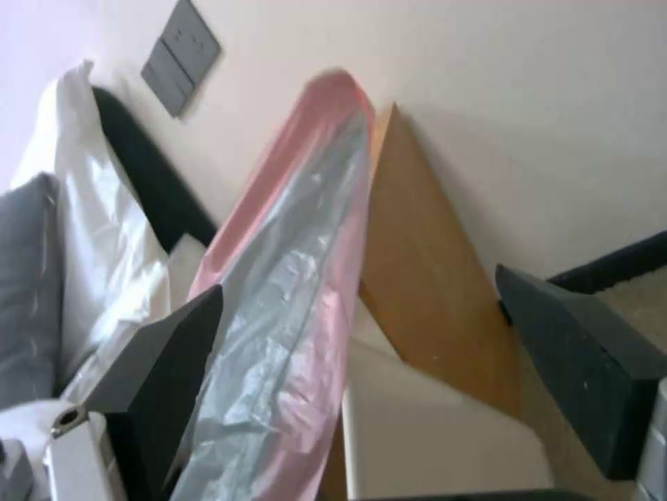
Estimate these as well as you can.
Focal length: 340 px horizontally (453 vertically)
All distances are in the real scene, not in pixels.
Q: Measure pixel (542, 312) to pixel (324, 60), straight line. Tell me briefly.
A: It comes to 53.8 centimetres.
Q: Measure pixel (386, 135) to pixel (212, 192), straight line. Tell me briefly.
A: It comes to 44.7 centimetres.
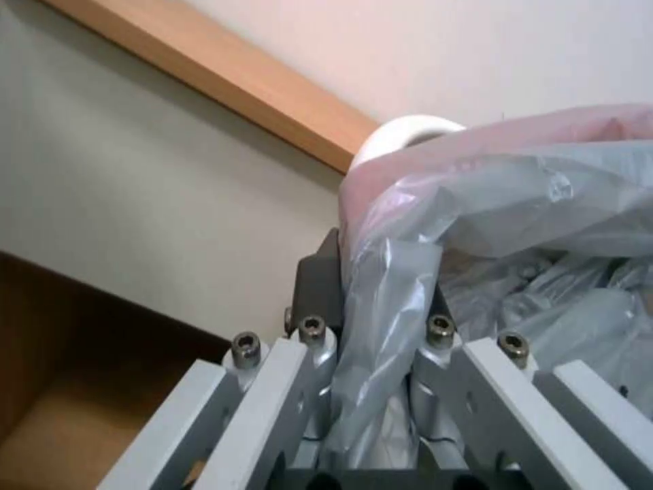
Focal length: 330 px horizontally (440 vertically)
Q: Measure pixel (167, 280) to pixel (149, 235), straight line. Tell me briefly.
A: It comes to 3.1 centimetres.
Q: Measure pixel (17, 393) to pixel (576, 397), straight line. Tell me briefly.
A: It comes to 48.8 centimetres.
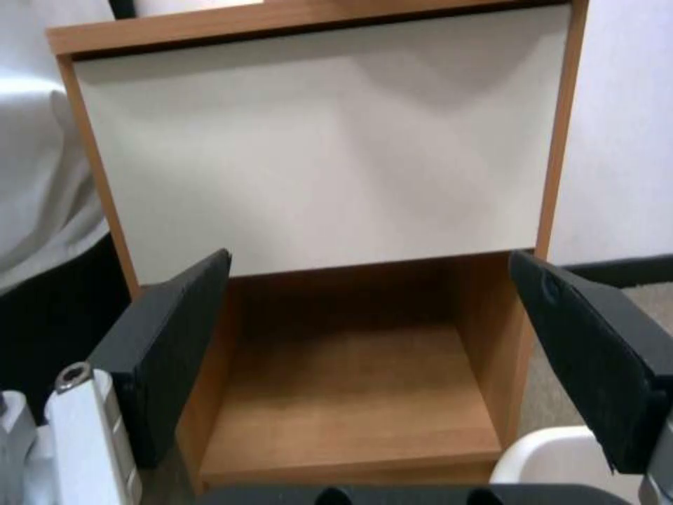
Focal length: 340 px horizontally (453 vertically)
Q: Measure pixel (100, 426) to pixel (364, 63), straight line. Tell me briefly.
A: It comes to 22.5 centimetres.
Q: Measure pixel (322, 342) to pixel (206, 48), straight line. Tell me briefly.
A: It comes to 39.5 centimetres.
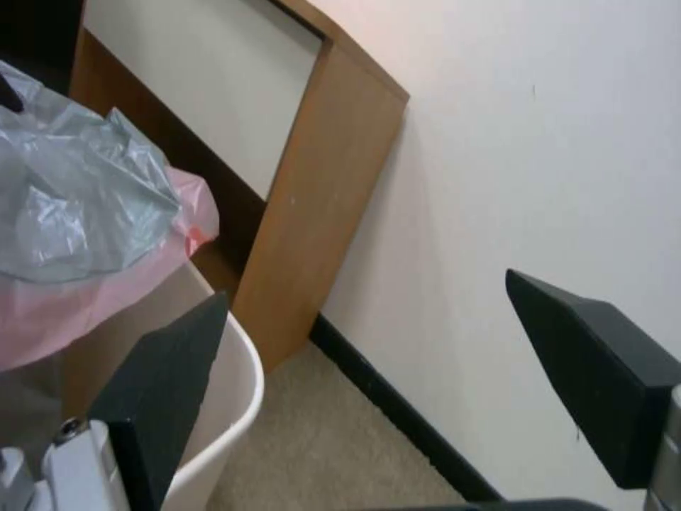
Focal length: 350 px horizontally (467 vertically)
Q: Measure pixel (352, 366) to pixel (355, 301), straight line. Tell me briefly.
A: It comes to 11.5 centimetres.
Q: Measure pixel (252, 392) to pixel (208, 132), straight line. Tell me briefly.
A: It comes to 29.8 centimetres.
